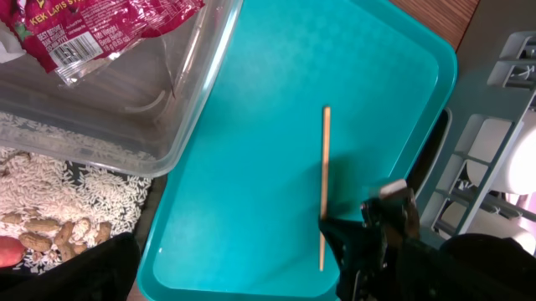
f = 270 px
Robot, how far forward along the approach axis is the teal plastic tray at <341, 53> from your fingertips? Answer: 25.2 centimetres
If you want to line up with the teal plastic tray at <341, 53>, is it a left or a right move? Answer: right
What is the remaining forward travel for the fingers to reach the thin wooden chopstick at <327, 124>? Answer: 23.8 centimetres
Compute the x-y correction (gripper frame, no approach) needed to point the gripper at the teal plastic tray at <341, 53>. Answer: right 8.2 centimetres and up 3.7 centimetres
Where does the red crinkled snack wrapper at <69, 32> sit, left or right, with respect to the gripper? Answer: left
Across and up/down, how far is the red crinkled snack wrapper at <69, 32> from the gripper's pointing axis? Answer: left 14.5 centimetres and up 6.4 centimetres
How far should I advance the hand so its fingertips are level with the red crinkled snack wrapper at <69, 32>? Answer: 14.4 centimetres
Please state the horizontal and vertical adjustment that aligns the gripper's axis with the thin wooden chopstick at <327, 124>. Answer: right 7.0 centimetres and down 4.3 centimetres
